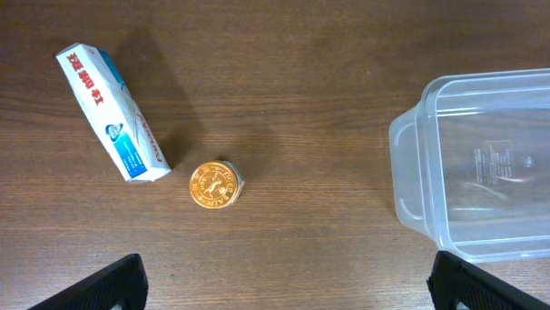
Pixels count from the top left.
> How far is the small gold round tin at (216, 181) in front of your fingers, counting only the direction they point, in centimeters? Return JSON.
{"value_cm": 13.8}
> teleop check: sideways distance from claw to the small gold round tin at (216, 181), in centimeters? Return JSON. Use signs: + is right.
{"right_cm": -6.1}
